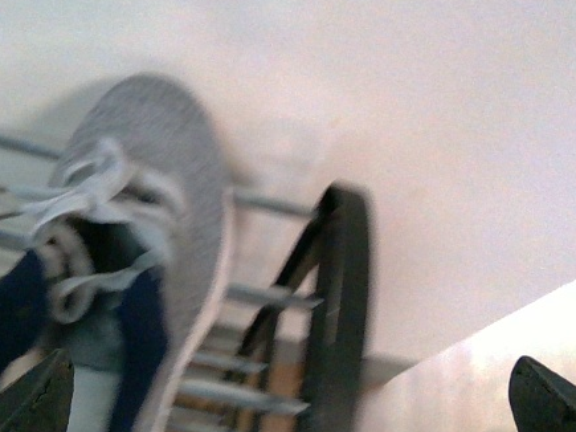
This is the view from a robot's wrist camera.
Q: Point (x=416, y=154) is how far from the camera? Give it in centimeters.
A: Maybe 33.5 centimeters.
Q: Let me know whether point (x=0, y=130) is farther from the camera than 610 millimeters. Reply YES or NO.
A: NO
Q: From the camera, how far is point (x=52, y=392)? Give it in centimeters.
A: Around 8.4 centimeters.
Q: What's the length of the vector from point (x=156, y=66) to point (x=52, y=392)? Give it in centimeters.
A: Approximately 22.9 centimeters.
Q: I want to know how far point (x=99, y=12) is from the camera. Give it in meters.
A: 0.257 meters.
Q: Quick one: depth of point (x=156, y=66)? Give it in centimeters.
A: Roughly 28.2 centimeters from the viewpoint.
